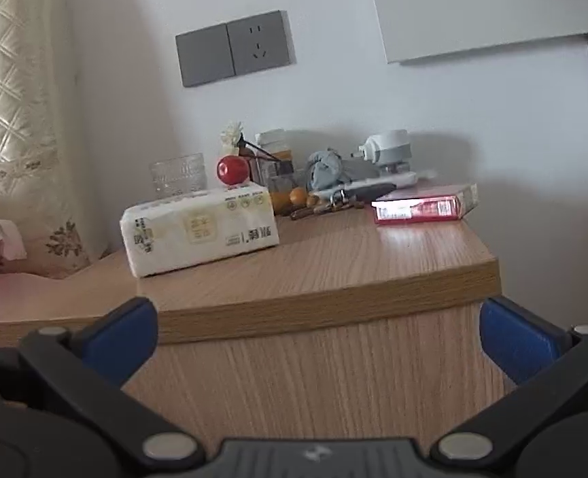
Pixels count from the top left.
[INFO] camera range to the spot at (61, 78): 28.6 in
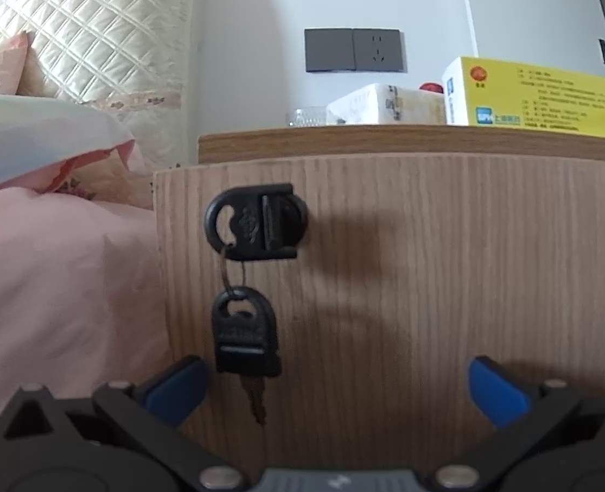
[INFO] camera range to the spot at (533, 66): 9.0 in
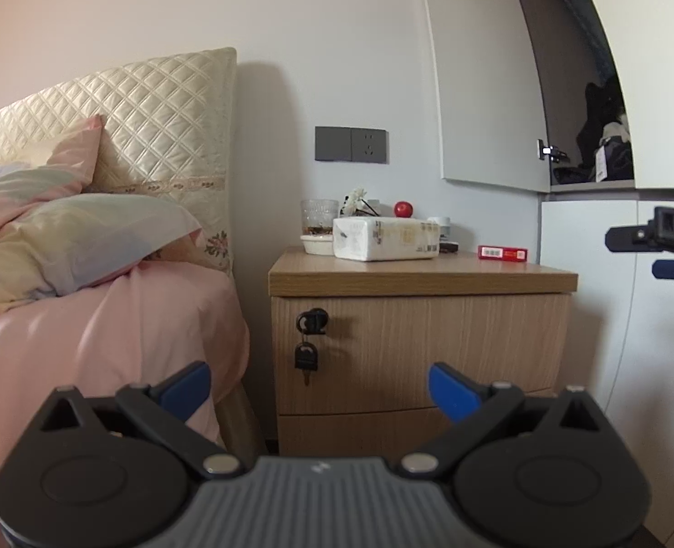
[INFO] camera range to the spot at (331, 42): 28.7 in
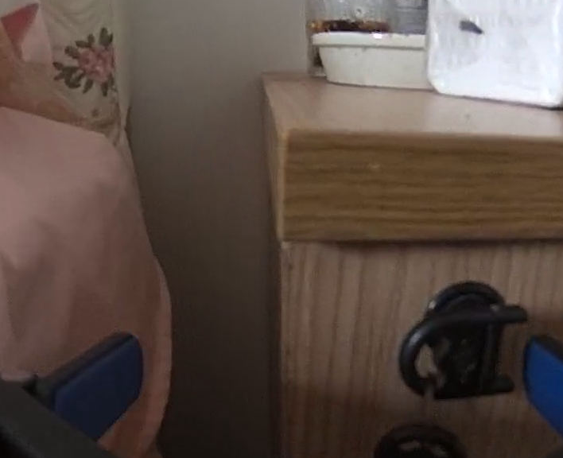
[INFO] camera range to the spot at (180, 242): 23.6 in
